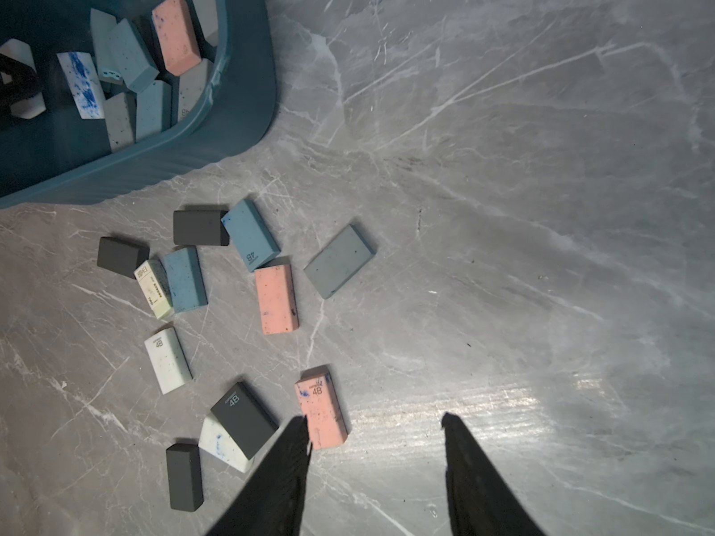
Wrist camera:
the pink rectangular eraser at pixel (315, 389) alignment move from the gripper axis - 4.3 centimeters left; 7.8 centimeters down
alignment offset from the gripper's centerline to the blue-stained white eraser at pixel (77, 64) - 23.5 centimeters left; 11.2 centimeters up
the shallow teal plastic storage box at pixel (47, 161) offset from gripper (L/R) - 28.6 centimeters left
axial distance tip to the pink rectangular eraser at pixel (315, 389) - 8.5 centimeters
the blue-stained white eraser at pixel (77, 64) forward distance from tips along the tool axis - 20.8 centimeters
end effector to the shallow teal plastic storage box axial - 20.3 centimeters
